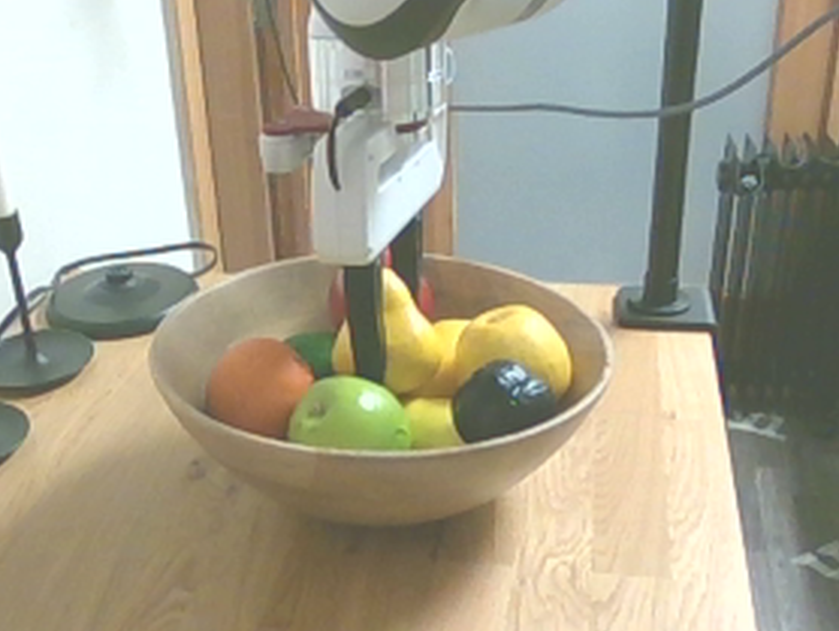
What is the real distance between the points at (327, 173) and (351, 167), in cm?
1.5
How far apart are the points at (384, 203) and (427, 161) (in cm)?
10.2
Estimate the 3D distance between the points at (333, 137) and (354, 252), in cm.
7.0
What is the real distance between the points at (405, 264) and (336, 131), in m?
0.186
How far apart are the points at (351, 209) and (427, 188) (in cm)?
14.2
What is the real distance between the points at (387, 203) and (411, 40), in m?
0.152
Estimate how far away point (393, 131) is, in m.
0.739
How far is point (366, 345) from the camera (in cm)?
78.6
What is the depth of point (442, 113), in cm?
83.8
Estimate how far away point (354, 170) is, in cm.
69.2
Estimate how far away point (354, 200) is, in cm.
69.7
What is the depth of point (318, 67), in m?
0.740
